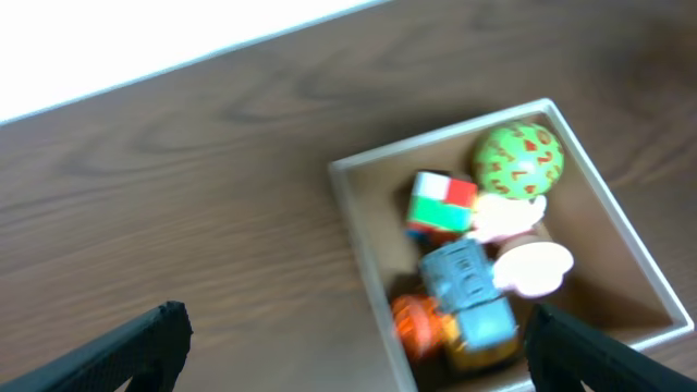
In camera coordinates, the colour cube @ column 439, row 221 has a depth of 0.307 m.
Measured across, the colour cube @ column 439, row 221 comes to 0.052 m.
